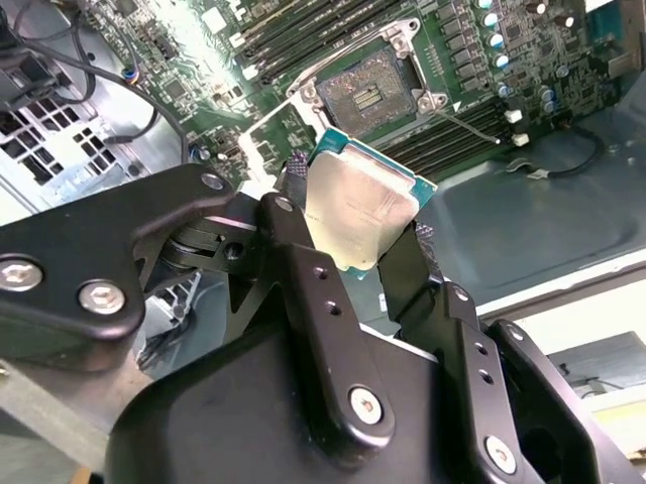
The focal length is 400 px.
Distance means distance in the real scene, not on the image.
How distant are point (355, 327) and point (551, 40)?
28.5cm

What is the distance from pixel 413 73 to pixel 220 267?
0.765 ft

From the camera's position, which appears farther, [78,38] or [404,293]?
[78,38]

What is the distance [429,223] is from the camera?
0.301 meters

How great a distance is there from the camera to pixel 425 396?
8.0cm

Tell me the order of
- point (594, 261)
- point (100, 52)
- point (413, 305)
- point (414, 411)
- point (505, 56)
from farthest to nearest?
point (100, 52) → point (505, 56) → point (594, 261) → point (413, 305) → point (414, 411)

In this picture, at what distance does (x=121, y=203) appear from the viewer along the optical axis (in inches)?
3.17

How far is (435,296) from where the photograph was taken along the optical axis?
123 mm

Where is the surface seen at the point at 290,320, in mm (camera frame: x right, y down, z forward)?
(-6, 16, 78)

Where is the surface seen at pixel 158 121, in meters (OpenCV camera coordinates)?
(-0.131, -0.096, 0.323)

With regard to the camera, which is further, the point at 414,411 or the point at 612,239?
the point at 612,239

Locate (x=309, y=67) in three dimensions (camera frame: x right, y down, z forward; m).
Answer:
(-0.008, -0.122, 0.280)

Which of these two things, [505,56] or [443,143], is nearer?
[505,56]

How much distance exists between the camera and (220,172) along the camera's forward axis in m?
0.333

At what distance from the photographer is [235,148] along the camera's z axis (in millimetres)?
306

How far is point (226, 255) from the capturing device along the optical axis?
105 mm

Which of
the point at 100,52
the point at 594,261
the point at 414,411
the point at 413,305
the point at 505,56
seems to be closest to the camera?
the point at 414,411

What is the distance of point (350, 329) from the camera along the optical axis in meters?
0.076

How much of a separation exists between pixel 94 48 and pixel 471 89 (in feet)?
0.908

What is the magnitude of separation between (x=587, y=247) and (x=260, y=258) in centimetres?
19.4

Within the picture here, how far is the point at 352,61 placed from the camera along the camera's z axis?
0.277 metres

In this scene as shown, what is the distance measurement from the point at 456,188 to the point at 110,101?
0.930 feet

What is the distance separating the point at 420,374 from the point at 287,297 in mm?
33
